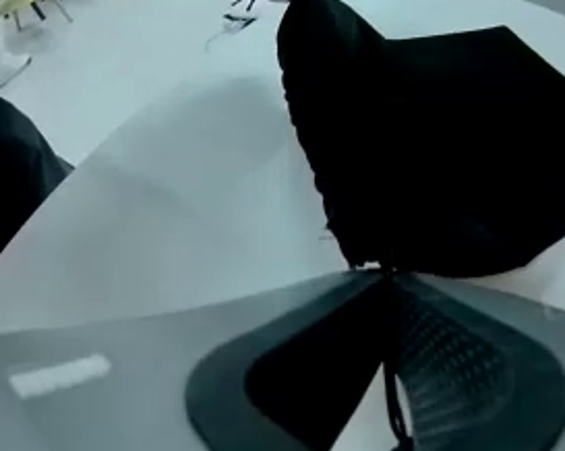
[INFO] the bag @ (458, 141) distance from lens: 19.7 cm
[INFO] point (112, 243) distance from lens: 20.1 cm
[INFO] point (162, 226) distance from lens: 20.3 cm
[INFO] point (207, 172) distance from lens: 21.8 cm
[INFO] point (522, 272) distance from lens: 15.7 cm
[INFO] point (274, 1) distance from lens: 19.7 cm
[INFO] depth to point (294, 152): 21.8 cm
